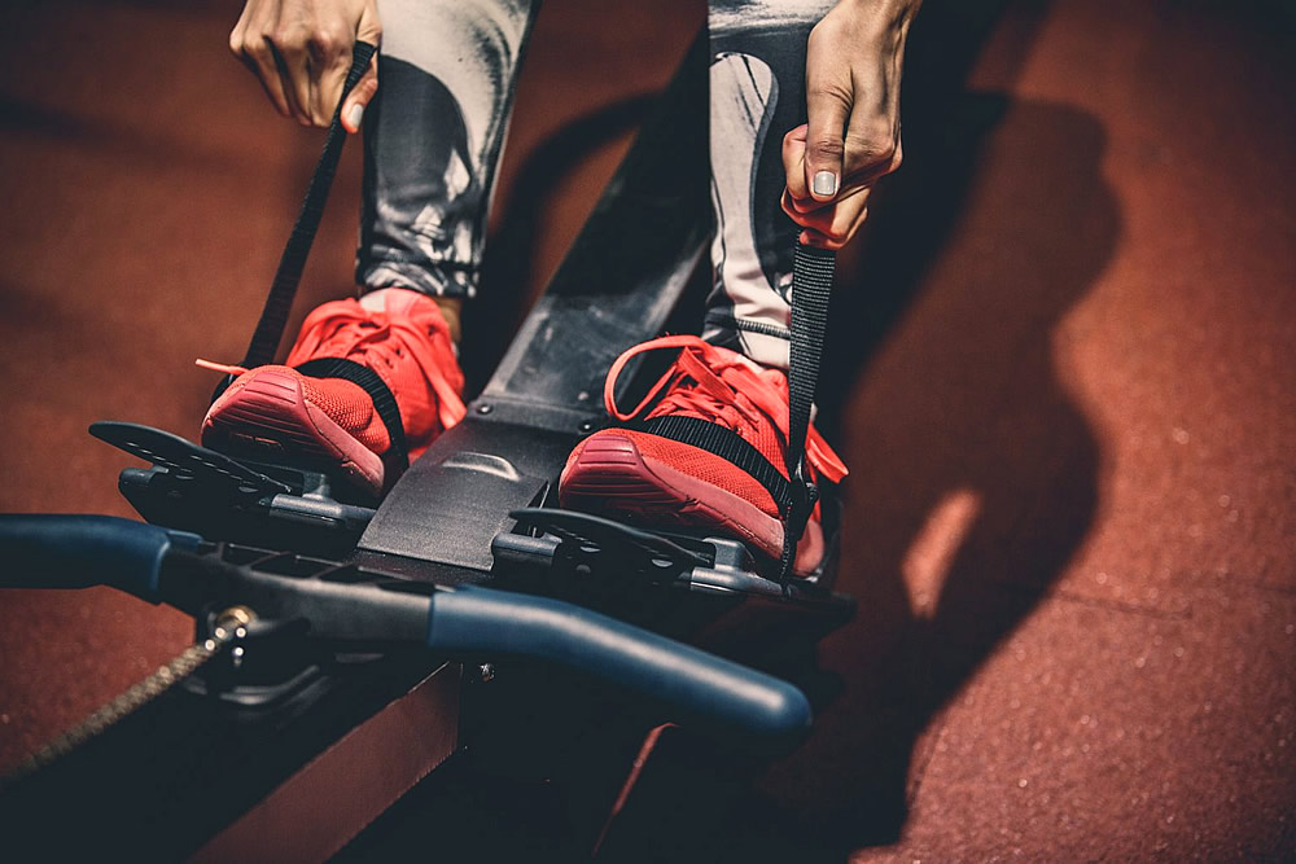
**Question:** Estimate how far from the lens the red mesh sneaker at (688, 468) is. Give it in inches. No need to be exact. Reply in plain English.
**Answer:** The range from the camera to the red mesh sneaker at (688, 468) is 21 inches.

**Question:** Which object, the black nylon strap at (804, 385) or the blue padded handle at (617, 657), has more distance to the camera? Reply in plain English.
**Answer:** Of the black nylon strap at (804, 385) and the blue padded handle at (617, 657), the camera is farther from the black nylon strap.

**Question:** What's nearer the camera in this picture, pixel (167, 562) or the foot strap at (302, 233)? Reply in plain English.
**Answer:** Between pixel (167, 562) and the foot strap at (302, 233), the lens is nearest to pixel (167, 562).

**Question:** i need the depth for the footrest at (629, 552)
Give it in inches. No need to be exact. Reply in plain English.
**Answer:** The footrest at (629, 552) is at a depth of 21 inches.

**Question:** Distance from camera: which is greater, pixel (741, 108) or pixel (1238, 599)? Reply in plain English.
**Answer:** In terms of distance to the camera, between pixel (741, 108) and pixel (1238, 599) the larger belongs to pixel (1238, 599).

